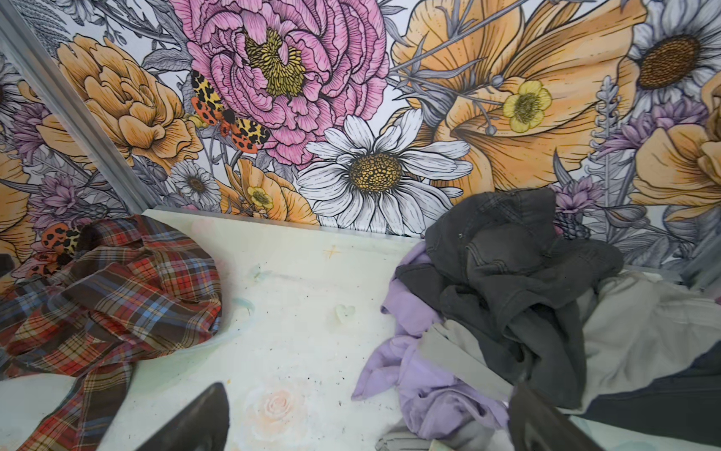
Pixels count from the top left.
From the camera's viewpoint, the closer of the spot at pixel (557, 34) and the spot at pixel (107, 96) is the spot at pixel (557, 34).
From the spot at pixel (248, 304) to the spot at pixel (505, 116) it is 507 mm.
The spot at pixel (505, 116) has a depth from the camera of 408 mm.
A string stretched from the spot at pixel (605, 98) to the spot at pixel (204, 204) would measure 813 mm.
